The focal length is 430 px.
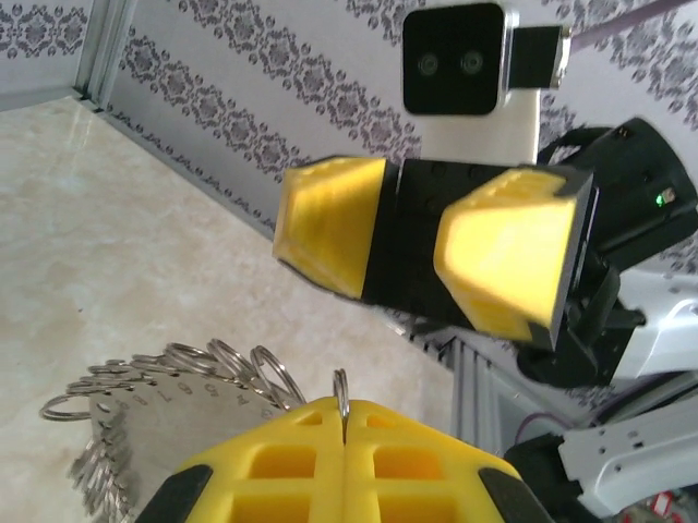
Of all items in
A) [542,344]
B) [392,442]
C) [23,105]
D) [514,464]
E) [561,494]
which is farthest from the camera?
[23,105]

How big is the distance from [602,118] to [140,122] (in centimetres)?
68.7

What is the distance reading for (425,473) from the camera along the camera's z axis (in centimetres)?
7.2

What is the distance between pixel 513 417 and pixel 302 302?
39.1 cm

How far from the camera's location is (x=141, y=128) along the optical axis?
2.333 feet

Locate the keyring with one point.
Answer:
(192,356)

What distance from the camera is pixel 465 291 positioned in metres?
0.110

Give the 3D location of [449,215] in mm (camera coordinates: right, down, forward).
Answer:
(26, -12, 104)

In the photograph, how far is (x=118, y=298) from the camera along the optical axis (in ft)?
1.436

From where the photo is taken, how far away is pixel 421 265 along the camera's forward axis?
0.608 feet

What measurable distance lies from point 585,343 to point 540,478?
0.234 m

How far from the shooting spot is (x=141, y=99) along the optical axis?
27.06 inches

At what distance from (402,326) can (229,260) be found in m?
0.291

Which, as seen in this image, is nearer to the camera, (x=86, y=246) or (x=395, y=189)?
(x=395, y=189)

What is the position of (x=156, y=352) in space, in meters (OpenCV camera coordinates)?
(-0.182, 0.086, 0.420)

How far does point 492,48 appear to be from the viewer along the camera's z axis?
16.2 cm

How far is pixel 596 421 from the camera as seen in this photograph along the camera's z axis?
703 millimetres

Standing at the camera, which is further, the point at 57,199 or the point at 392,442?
the point at 57,199
